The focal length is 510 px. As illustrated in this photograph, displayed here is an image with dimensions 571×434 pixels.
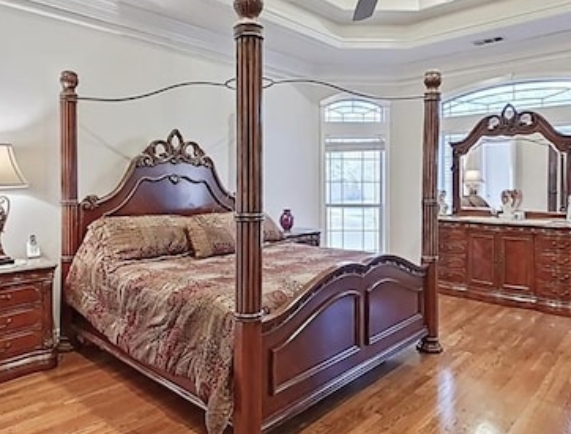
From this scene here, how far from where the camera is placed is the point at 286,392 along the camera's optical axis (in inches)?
109

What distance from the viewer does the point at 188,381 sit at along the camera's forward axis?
2.84 metres

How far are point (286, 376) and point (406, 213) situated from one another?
14.8 feet

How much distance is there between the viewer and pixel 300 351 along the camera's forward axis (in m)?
2.85

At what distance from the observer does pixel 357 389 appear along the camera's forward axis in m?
3.44

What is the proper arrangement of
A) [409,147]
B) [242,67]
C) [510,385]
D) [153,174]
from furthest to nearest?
[409,147]
[153,174]
[510,385]
[242,67]

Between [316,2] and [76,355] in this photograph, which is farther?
[316,2]

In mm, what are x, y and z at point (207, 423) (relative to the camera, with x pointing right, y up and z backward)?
(-386, -1023, -2574)

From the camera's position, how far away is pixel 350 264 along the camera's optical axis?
3.27 metres

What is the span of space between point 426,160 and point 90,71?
9.83 feet

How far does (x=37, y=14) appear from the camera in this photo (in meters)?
4.04

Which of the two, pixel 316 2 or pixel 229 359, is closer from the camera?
pixel 229 359

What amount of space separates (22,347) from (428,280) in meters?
3.07

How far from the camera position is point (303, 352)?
288 cm

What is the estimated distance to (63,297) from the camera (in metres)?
4.17

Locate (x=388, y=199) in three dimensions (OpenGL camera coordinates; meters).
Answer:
(1.44, 0.25, -6.99)

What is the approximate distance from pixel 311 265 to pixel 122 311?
1.31 metres

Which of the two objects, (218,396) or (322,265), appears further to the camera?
(322,265)

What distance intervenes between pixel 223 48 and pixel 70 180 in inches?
92.1

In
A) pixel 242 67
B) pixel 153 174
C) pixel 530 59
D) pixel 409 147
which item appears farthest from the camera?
pixel 409 147

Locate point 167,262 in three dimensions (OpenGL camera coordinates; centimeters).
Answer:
(-88, -34, -384)

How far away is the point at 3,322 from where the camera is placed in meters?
3.54

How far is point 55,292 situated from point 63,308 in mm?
146
